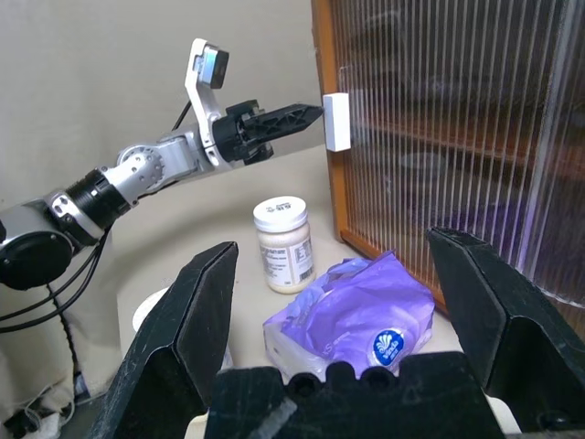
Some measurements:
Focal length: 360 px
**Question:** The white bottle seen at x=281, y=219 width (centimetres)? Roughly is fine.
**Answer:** 5 cm

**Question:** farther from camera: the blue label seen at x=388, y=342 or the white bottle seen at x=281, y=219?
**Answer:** The white bottle

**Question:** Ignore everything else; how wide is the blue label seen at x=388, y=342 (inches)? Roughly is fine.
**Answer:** 1 in

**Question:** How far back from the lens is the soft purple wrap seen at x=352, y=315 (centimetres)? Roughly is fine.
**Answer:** 26 cm

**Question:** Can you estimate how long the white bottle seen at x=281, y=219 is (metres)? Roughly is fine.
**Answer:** 0.10 m

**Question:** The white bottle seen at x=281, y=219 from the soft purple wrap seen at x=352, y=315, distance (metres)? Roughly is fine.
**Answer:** 0.13 m

